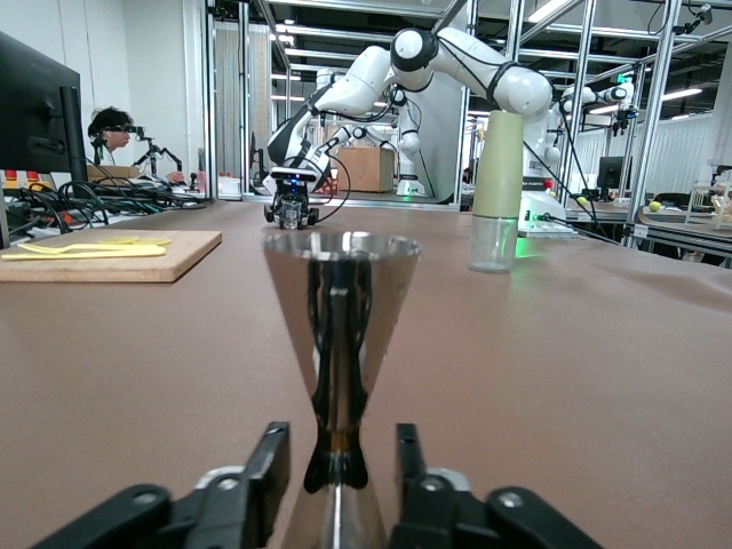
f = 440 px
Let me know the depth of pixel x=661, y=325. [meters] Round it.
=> 0.45m
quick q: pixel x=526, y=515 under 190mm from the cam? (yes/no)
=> yes
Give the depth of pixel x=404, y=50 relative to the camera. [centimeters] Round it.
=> 108cm
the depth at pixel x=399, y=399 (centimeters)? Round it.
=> 27cm
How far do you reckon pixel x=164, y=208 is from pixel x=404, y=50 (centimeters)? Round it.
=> 90cm
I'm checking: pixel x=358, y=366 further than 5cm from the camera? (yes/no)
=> yes
